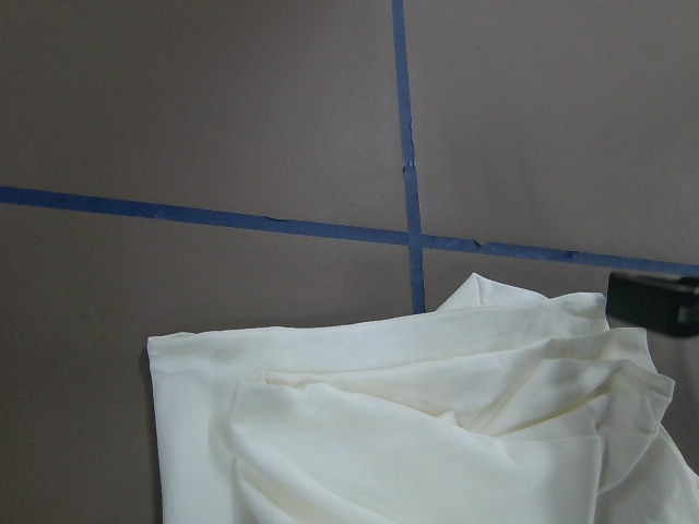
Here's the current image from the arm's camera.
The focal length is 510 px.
Length of the straight line joining pixel (247,155) and pixel (135,288) in centimeters? Leave out the unit.
Answer:
11
Length of the straight line joining pixel (481,433) and pixel (465,155) in centimeters? Leave out the unit.
Answer:
21
Length of the straight line joining pixel (394,478) and pixel (364,200) in centimeters? Leave out the unit.
Answer:
18
Which is closest to the camera between pixel (481,433) and pixel (248,45)?
Answer:
pixel (481,433)
Which object, pixel (364,200) or pixel (135,288), has more distance to the camera?
Answer:
pixel (364,200)
How far does pixel (247,155) lie from the point of view of this shot in centimeters? Leave out the unit.
Answer:
33
Which is farther away in this picture, pixel (465,155) or pixel (394,478)?
Answer:
pixel (465,155)
